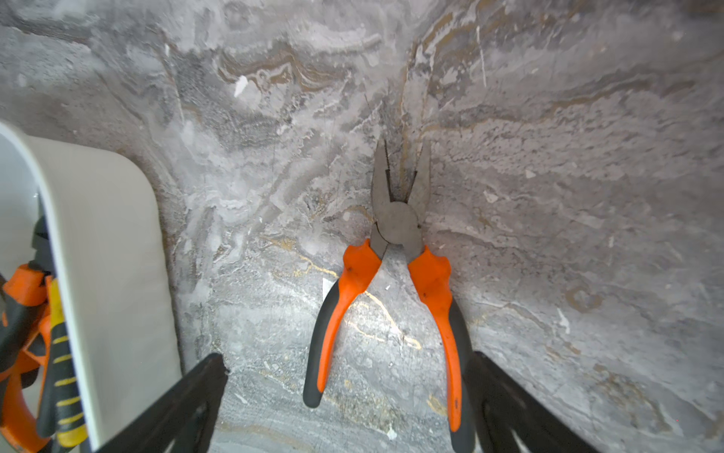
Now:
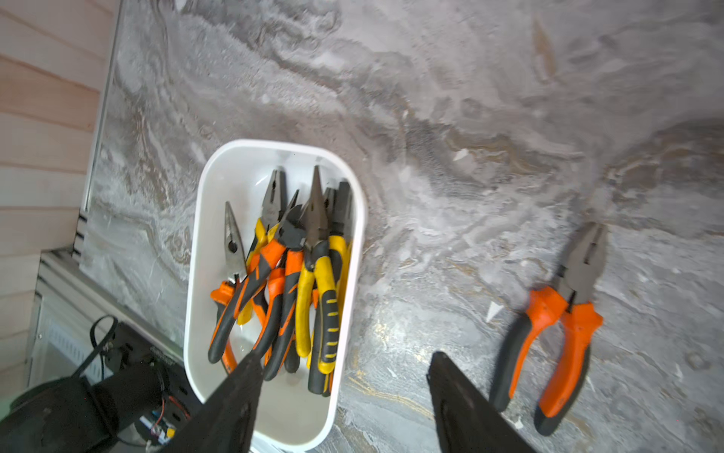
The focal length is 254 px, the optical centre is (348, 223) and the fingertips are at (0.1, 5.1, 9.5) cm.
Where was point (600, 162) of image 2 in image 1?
[402, 41]
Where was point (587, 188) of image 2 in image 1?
[396, 86]
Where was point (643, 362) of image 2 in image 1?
[516, 317]
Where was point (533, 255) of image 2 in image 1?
[354, 201]
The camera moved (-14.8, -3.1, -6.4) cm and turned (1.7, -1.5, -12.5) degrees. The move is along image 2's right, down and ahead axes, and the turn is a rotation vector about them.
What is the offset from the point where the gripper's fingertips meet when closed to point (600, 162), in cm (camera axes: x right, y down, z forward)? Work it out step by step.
Match in image 1: (402, 41)
Lens distortion: small
Corrected for the turn = (402, 41) rotated by (-1.7, 1.5, 12.5) degrees = (445, 67)
Shift in x = 445 - 600 = -155 px
Pixels from centre = 445 - 348 = 97 px
Depth = (focal length * move right - pixels from centre * move ahead) / shift = (254 * (-14.8) - 97 * (-6.4)) / (-155) = (-3759.2 - (-620.8)) / (-155) = -3138.4 / (-155) = 20.2 cm
Right of the camera ~ 20.2 cm
Down from the camera ~ -4.6 cm
Offset = (right, down, depth) - fingertips = (20.2, -4.6, 20.2) - (0.1, 5.1, 9.5) = (20.1, -9.7, 10.7) cm
Between the fingers? no
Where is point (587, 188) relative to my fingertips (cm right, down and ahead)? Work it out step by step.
Match in image 1: (396, 86)
Lens distortion: small
Corrected for the turn = (396, 86) rotated by (-1.7, 1.5, 12.5) degrees = (430, 109)
Shift in x = 430 - 587 = -157 px
Pixels from centre = 430 - 348 = 82 px
Depth = (focal length * move right - pixels from centre * move ahead) / shift = (254 * (-14.8) - 82 * (-6.4)) / (-157) = (-3759.2 - (-524.8)) / (-157) = -3234.4 / (-157) = 20.6 cm
Right of the camera ~ 19.5 cm
Down from the camera ~ -2.6 cm
Offset = (right, down, depth) - fingertips = (19.5, -2.6, 20.6) - (0.1, 5.1, 9.5) = (19.4, -7.7, 11.1) cm
Between the fingers? no
